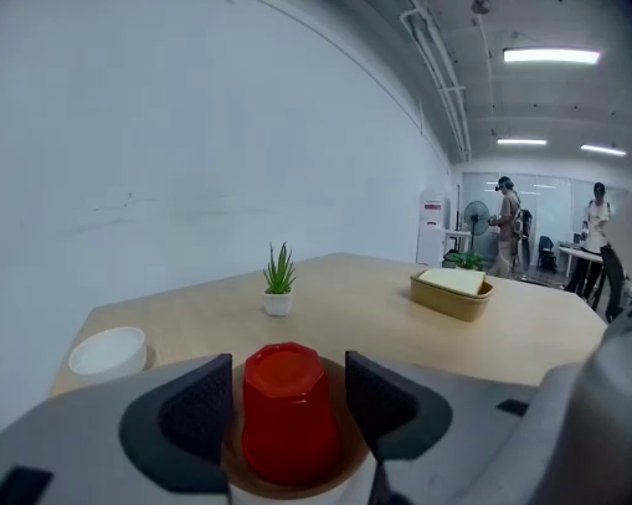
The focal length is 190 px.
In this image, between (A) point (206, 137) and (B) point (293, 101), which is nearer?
(A) point (206, 137)

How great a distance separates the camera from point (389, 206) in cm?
152.2

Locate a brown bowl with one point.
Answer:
(354, 459)

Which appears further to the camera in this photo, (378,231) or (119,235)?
(378,231)

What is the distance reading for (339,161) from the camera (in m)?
1.00

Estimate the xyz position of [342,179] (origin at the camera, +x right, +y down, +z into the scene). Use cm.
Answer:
(15.0, -40.9, 102.3)

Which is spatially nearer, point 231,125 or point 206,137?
point 206,137

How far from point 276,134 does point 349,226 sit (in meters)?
0.64

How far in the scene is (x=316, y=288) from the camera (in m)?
0.48

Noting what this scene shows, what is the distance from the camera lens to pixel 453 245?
388.5 cm

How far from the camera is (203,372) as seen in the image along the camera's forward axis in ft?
0.19

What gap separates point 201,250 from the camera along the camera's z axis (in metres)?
0.53

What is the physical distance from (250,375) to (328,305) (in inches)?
11.81

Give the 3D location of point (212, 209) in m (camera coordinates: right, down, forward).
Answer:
(-0.333, -0.147, 0.550)

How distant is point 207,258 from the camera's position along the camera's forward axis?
551 mm

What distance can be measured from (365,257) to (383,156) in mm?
1000

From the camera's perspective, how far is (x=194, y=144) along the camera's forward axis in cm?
47.8

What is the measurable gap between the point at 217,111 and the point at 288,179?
0.38 metres
